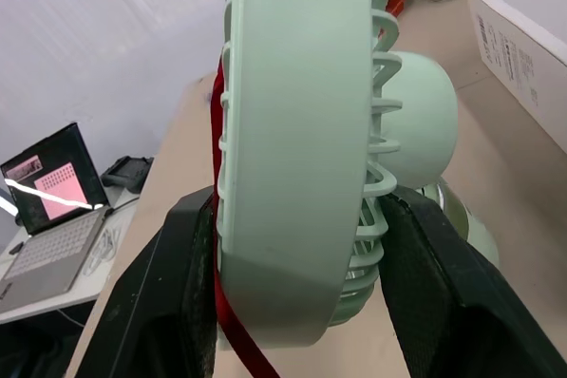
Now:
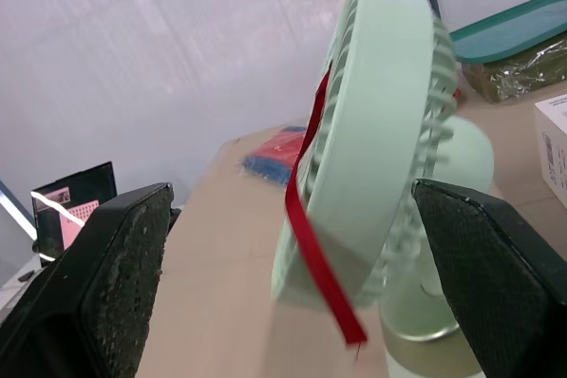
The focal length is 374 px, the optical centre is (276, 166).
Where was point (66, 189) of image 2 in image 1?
[36, 157]
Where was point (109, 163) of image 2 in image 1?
[74, 124]
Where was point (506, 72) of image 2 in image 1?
out of view
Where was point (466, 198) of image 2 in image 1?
on the gripper
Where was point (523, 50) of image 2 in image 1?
out of view
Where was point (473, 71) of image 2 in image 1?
out of view
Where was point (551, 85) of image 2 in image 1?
out of view
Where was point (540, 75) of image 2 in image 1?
out of view
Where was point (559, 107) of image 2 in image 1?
out of view
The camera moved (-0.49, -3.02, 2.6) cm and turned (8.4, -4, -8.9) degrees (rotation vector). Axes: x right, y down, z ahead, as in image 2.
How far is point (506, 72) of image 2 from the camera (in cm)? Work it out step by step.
In image 1: out of view, so can't triangulate
Depth by eye ≈ 46.8 cm
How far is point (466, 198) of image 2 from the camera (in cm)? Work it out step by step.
In image 1: it moves with the camera, so can't triangulate
Depth by eye ≈ 7.8 cm
